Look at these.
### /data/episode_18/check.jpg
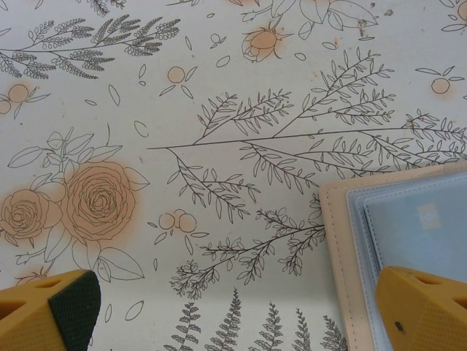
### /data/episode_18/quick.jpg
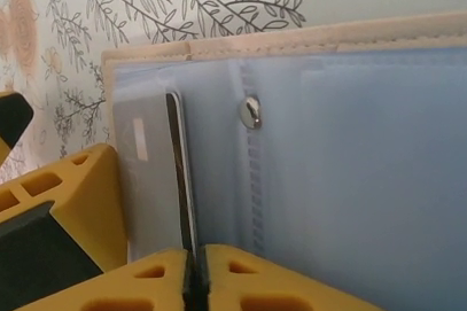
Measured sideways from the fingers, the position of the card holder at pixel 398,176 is 32 mm right.
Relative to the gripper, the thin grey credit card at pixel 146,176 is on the left.
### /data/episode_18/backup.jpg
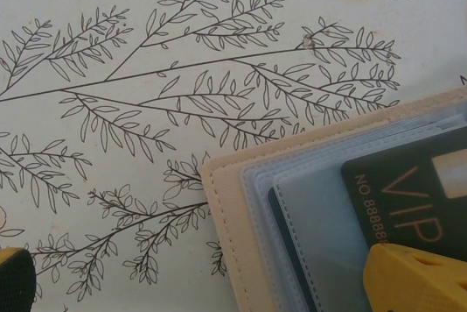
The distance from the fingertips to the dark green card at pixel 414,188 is 65 mm.
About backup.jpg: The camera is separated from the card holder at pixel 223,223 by 107 mm.
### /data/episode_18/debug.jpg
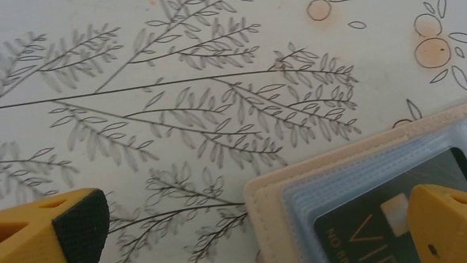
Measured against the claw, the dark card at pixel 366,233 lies right.
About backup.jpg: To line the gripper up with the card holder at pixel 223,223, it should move 8 mm right and 1 mm up.
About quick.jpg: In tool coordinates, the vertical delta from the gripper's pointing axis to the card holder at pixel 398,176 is 31 mm up.
